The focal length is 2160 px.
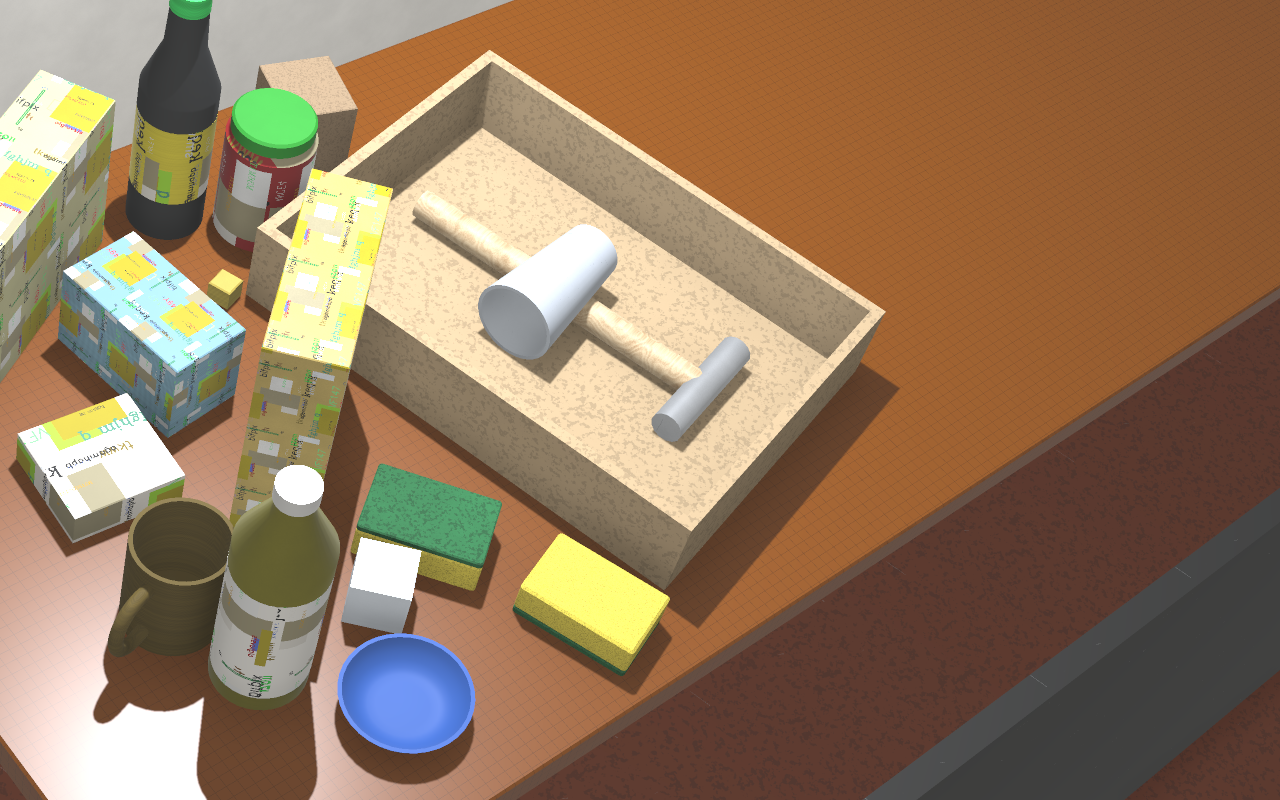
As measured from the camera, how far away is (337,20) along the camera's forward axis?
7.206ft

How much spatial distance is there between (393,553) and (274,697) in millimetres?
132

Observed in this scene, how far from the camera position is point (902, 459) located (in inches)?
68.44

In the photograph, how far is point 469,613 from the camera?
1.538 meters

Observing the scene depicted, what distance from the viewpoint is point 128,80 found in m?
2.038

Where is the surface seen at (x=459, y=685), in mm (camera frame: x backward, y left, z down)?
(-1482, 124, 196)

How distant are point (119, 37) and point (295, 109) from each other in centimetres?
42.0

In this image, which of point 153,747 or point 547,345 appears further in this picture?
point 547,345

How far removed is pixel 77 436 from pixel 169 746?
24.0 cm

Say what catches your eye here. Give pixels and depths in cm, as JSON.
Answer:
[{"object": "box", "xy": [150, 333], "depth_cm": 152.8}, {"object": "cup", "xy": [546, 292], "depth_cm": 166.2}]

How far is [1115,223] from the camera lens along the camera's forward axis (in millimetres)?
1993

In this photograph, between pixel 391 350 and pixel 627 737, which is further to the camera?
pixel 627 737

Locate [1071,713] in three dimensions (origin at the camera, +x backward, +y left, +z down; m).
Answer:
(-1.545, -0.308, 0.224)

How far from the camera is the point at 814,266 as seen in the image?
174.5 cm

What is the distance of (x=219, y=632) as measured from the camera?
1.409 m

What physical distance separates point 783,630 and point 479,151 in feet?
2.495

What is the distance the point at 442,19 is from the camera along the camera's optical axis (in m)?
2.325
